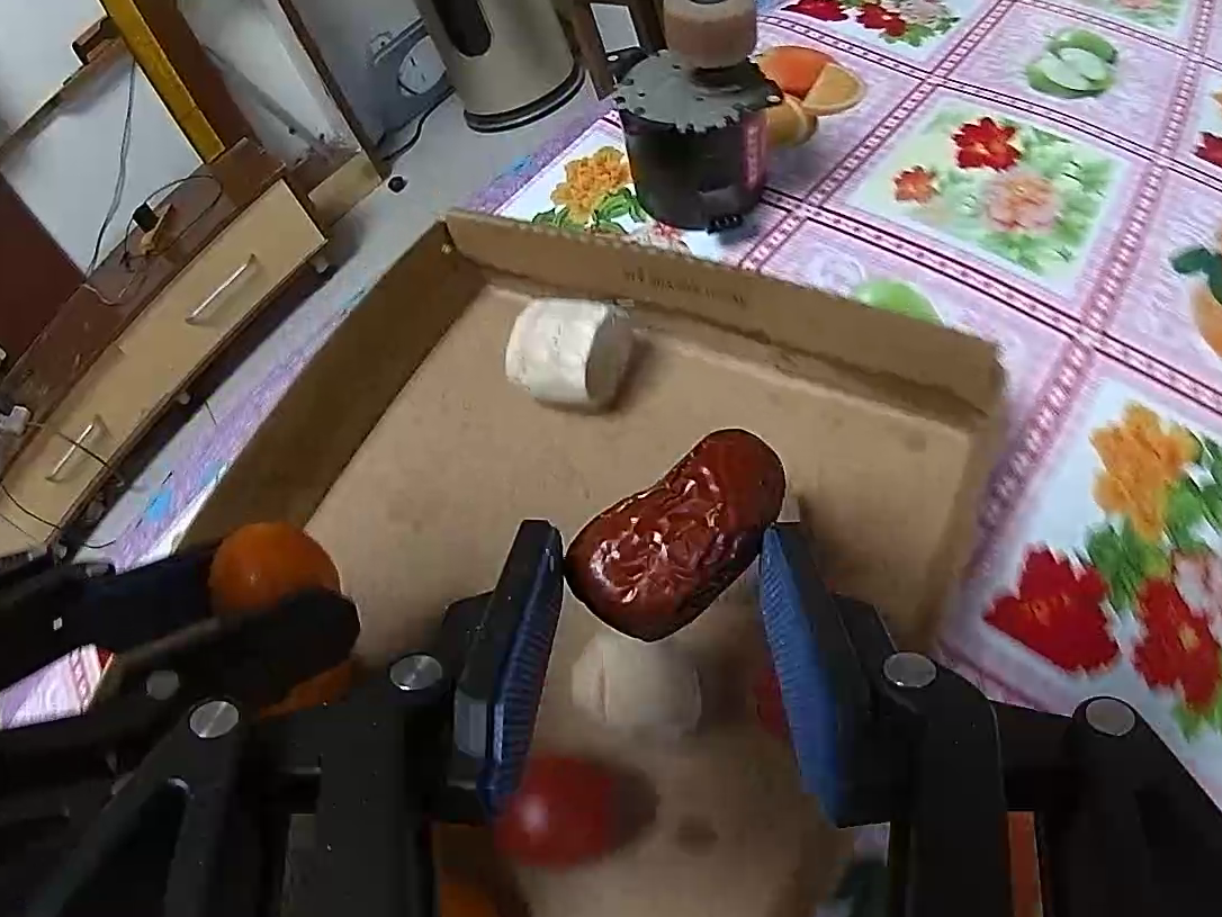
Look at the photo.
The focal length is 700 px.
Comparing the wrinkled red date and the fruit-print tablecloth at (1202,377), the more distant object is the fruit-print tablecloth.
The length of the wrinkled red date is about 4.4 cm.
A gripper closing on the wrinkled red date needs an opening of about 2.3 cm.
